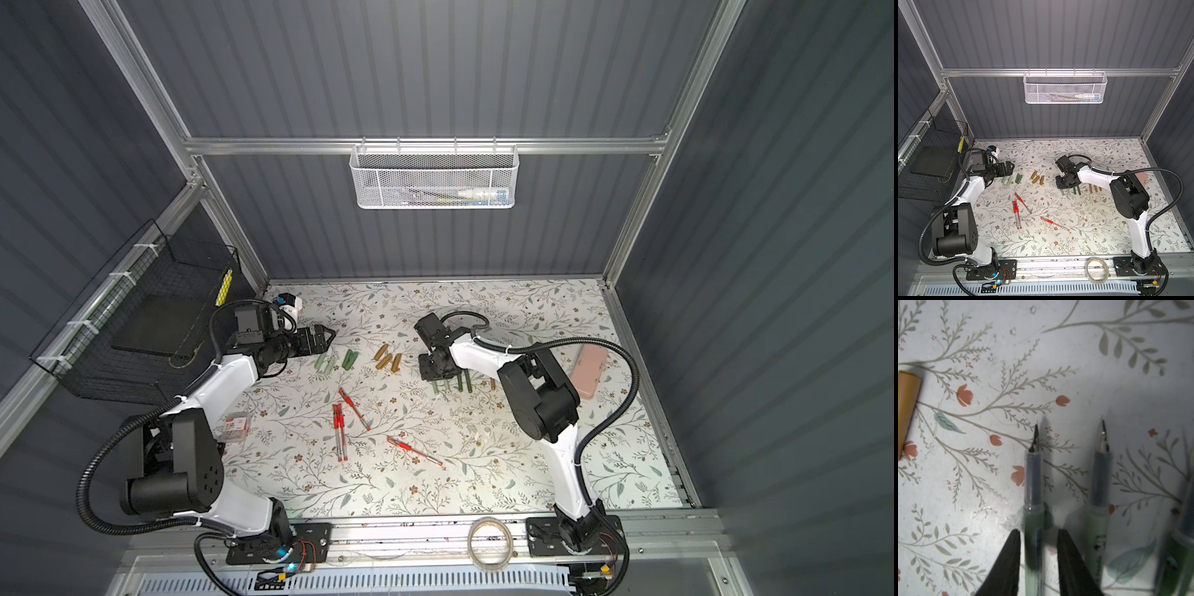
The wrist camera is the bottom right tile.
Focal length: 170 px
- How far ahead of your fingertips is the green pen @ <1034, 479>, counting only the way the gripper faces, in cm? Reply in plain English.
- The remaining forward travel before the fingers are even with the green pen @ <1034, 479> is 1.1 cm.
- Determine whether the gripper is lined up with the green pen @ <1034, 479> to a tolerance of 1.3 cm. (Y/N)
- N.
